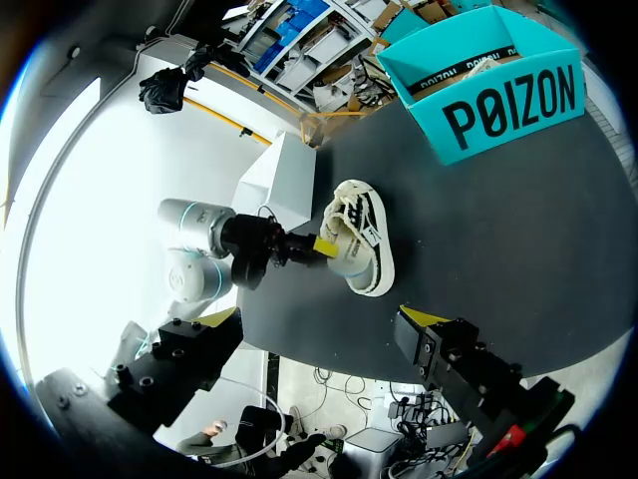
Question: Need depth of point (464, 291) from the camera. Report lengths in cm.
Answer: It's roughly 24.8 cm from the lens.

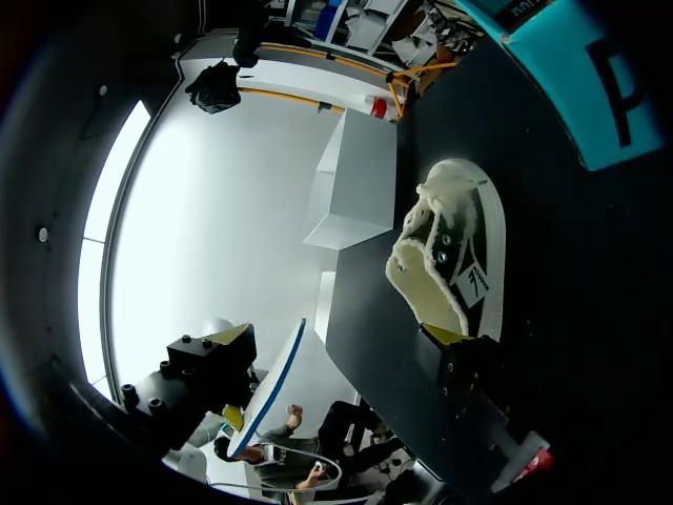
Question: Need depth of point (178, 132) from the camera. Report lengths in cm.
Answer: It's roughly 141.0 cm from the lens.

